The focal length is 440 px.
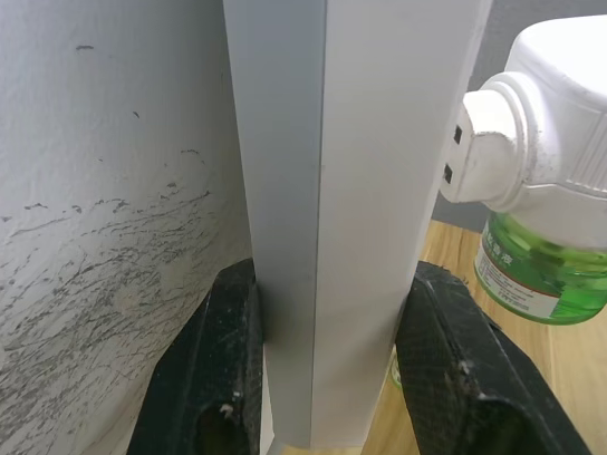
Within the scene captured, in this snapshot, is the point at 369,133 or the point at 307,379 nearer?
the point at 369,133

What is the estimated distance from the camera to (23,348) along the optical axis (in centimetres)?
7.3

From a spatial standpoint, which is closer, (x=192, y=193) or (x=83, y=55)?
(x=83, y=55)

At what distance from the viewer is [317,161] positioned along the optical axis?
0.208 feet

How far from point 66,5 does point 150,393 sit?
0.055 metres

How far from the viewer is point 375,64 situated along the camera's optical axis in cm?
5.6

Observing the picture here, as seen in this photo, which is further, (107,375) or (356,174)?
(107,375)

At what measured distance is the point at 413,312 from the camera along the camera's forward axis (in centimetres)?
7.9

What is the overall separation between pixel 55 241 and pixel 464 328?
0.067 m

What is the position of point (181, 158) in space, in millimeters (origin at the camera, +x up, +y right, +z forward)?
(14, -25, 89)

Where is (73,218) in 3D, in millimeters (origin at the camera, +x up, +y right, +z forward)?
(2, -39, 73)

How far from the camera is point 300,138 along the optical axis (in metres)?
0.062

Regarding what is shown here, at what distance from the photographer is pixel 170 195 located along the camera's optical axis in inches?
3.59

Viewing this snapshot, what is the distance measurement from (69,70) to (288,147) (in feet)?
0.112

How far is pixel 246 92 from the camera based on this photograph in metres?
0.061

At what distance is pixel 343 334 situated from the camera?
8.4 cm

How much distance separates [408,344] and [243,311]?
31 mm
